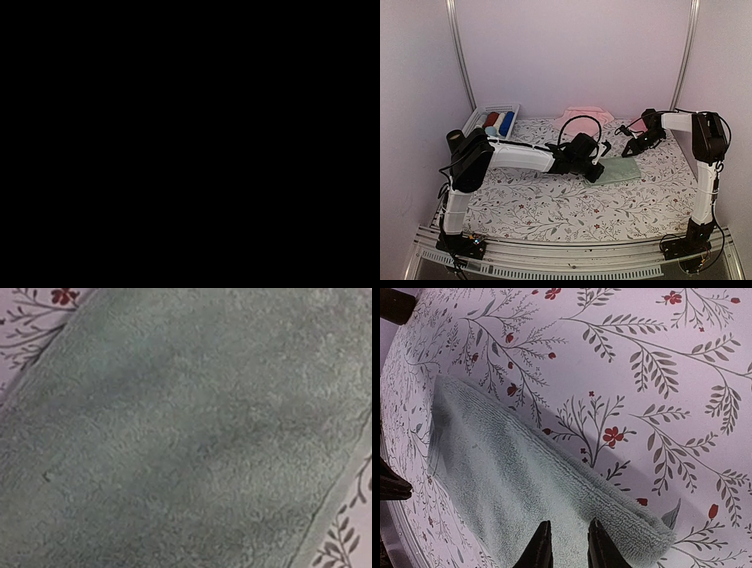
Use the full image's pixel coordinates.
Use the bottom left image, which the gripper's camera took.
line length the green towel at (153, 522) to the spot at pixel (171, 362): 6.8 cm
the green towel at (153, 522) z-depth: 16.2 cm
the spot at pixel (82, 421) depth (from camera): 17.6 cm
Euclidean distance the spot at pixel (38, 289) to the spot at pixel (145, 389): 8.3 cm
